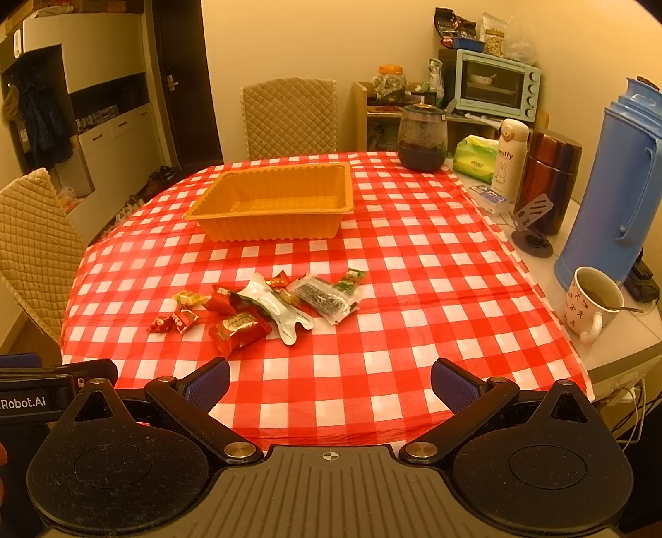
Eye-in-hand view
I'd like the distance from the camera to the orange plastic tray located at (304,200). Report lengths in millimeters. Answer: 612 mm
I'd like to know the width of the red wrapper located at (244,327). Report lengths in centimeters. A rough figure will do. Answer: 4 cm
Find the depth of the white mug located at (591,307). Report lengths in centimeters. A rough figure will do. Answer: 28 cm
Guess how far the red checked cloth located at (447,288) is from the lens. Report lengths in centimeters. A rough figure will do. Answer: 41 cm
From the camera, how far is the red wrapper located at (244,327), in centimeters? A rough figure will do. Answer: 34 cm
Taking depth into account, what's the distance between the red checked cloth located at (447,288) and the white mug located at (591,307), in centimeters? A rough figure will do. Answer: 21 cm
